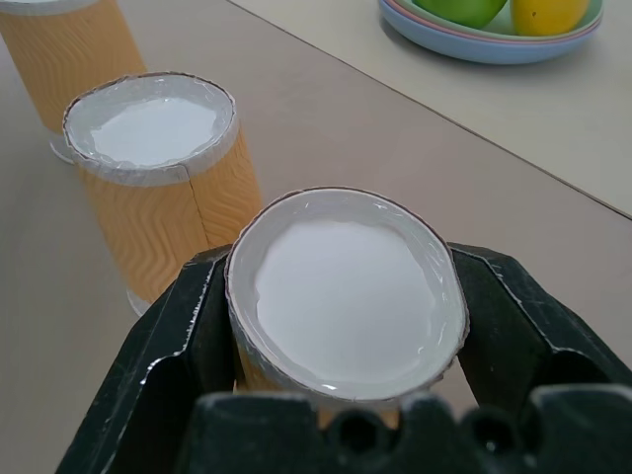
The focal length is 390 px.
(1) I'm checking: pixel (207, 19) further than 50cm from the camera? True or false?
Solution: false
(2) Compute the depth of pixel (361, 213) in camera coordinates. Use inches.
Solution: 3.5
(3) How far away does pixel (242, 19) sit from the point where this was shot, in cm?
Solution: 36.5
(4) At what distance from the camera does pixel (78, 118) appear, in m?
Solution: 0.120
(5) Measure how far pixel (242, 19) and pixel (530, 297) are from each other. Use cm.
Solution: 38.1
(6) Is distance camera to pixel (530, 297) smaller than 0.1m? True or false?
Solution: true
